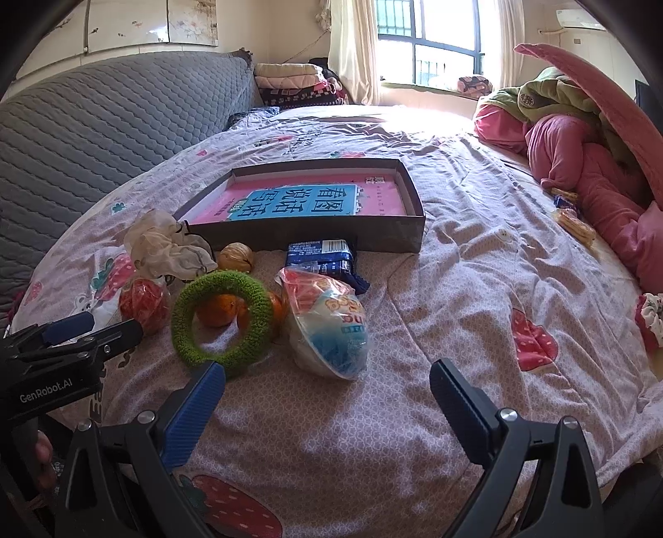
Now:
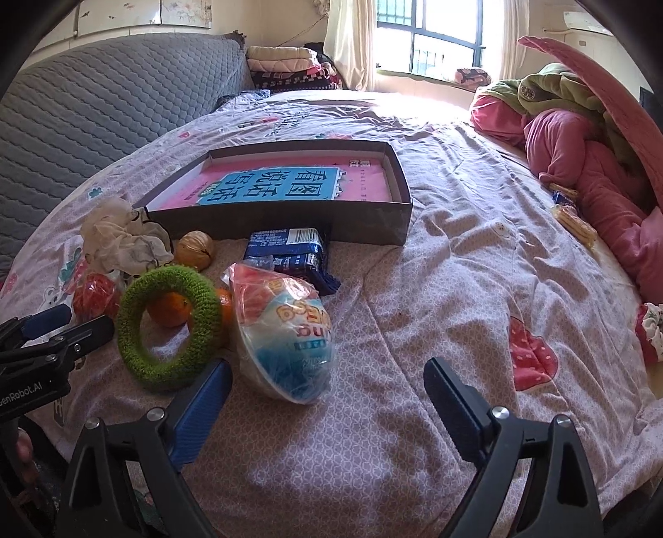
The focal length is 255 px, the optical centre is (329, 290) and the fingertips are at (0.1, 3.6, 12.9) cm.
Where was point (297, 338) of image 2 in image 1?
[343, 324]
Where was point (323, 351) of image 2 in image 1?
[362, 334]
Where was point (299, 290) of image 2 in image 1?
[341, 287]
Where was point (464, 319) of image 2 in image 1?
[473, 311]
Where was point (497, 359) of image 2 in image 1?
[502, 341]
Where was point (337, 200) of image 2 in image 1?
[359, 215]
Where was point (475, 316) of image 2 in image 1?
[482, 308]
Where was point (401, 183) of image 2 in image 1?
[413, 197]
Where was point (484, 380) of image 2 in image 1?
[492, 359]
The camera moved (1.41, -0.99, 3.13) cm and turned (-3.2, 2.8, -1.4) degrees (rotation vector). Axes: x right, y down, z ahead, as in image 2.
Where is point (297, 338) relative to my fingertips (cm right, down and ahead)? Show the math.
Same point in image 1: (343, 324)
Lens distortion: small
With the camera's turn undone = (343, 324) rotated by (3.2, -2.8, 1.4) degrees = (330, 310)
Shift in x = 330 - 297 = 33 px
Pixels from centre = 330 - 329 = 1 px
Depth = (focal length * move right - pixels from centre * move ahead) / shift = (255 * 1.41 - 1 * 3.13) / 33 = (359.55 - 3.13) / 33 = 356.42 / 33 = 10.8 cm
Right of the camera = (x - centre x) * depth / focal length = (297 - 329) * 10.8 / 255 = -1.4 cm
Down from the camera = (y - centre y) * depth / focal length = (338 - 290) * 10.8 / 255 = 2.0 cm
Offset = (right, down, depth) - fingertips = (-1.4, 2.0, 10.8) - (0.1, 3.6, 12.9) = (-1.5, -1.6, -2.1) cm
Between the fingers? no
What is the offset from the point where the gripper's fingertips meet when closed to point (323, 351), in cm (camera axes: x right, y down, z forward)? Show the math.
Same point in image 1: (362, 334)
Lens distortion: small
With the camera's turn undone = (362, 334) rotated by (3.2, -2.8, 1.4) degrees = (348, 320)
Shift in y = 320 - 351 = -31 px
Pixels from centre = 320 - 290 = 30 px
Depth = (focal length * move down - pixels from centre * move ahead) / shift = (255 * (-0.99) - 30 * 3.13) / (-31) = (-252.45 - 93.9) / (-31) = -346.35 / (-31) = 11.2 cm
Right of the camera = (x - centre x) * depth / focal length = (323 - 329) * 11.2 / 255 = -0.3 cm
Down from the camera = (y - centre y) * depth / focal length = (351 - 290) * 11.2 / 255 = 2.7 cm
Offset = (right, down, depth) - fingertips = (-0.3, 2.7, 11.2) - (0.1, 3.6, 12.9) = (-0.4, -0.9, -1.7) cm
Between the fingers? maybe
